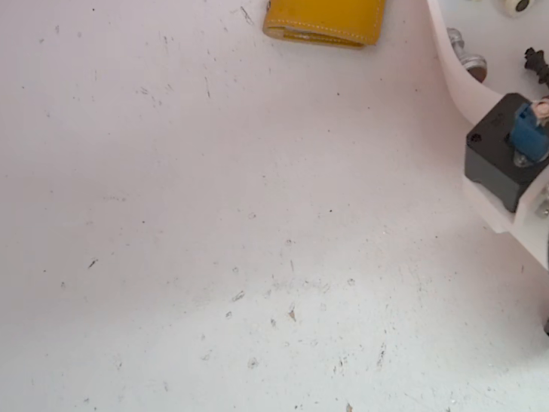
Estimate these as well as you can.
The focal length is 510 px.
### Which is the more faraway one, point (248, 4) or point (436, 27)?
point (248, 4)

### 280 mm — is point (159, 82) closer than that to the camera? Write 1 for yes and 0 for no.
0

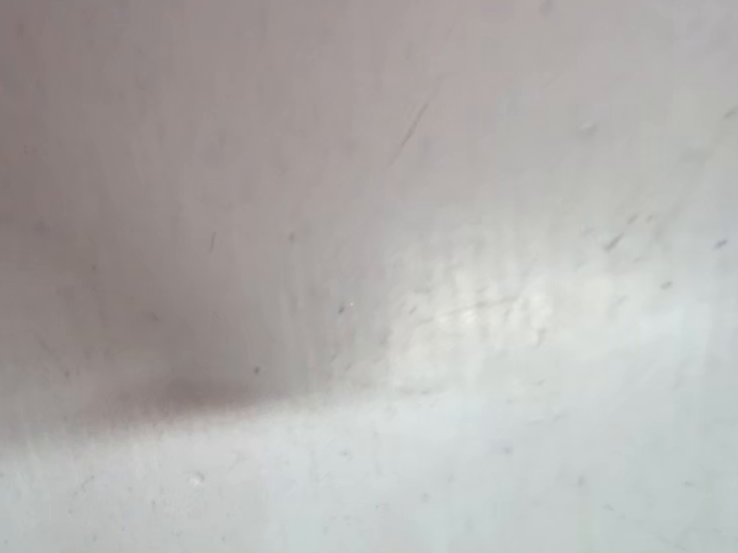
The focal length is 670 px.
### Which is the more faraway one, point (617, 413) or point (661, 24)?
point (617, 413)

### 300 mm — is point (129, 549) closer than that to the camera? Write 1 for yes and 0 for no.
1

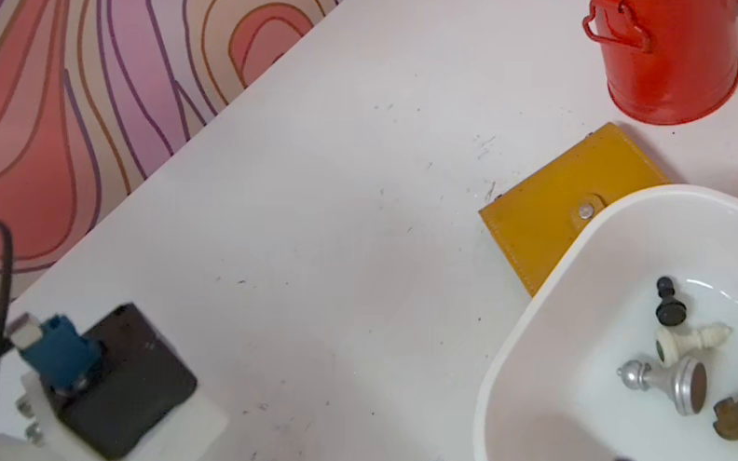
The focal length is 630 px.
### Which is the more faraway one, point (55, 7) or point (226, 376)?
point (55, 7)

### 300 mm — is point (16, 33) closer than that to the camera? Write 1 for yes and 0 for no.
0

